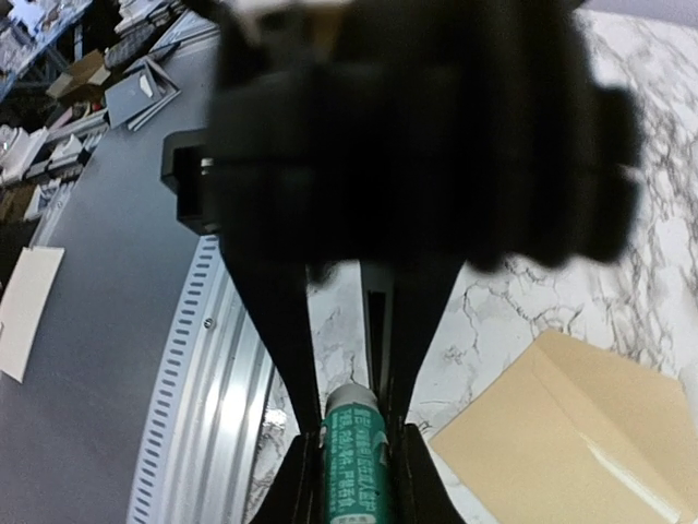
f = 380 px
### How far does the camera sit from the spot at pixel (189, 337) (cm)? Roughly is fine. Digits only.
35

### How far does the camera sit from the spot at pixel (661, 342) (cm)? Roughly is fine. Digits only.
23

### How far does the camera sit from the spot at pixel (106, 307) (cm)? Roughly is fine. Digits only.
40

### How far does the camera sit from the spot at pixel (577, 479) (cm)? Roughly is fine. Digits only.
20

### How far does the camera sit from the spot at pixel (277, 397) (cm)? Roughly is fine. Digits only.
30

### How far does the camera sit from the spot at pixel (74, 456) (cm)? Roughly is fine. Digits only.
32

